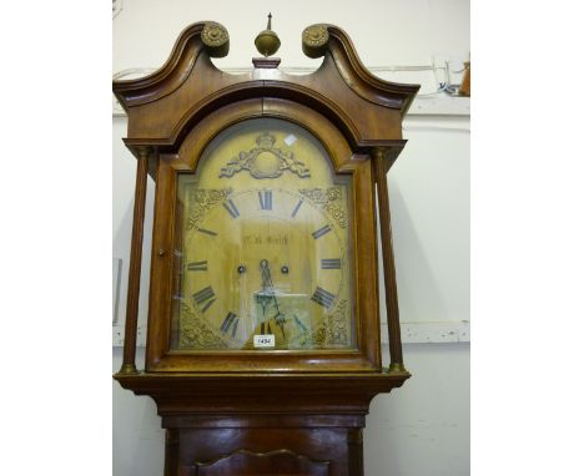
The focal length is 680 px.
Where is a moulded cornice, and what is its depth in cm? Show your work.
Location: (219, 89)
Opposite edges: (114, 89), (418, 89)
Apparent size = 418 - 114 = 304 px
Physical size ~ 55.6 cm
Distance = focal length * physical size / apparent size = 680 * 55.6 / 304 = 124.4 cm
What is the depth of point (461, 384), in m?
1.534
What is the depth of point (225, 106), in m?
1.270
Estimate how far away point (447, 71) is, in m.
1.663
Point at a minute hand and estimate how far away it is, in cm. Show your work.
Location: (271, 290)
Opposite edges: (262, 259), (285, 337)
Apparent size = sqrt((285 - 262)**2 + (337 - 259)**2) = 81 px
Physical size ~ 14.5 cm
Distance = focal length * physical size / apparent size = 680 * 14.5 / 81 = 121.7 cm
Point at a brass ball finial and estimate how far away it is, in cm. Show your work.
Location: (267, 40)
Opposite edges: (266, 56), (270, 14)
Apparent size = sqrt((270 - 266)**2 + (56 - 14)**2) = 42 px
Physical size ~ 8.1 cm
Distance = focal length * physical size / apparent size = 680 * 8.1 / 42 = 131.1 cm
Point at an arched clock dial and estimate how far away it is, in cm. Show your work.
Location: (263, 244)
Opposite edges: (261, 349), (266, 120)
Apparent size = sqrt((266 - 261)**2 + (349 - 120)**2) = 229 px
Physical size ~ 41.7 cm
Distance = focal length * physical size / apparent size = 680 * 41.7 / 229 = 123.8 cm
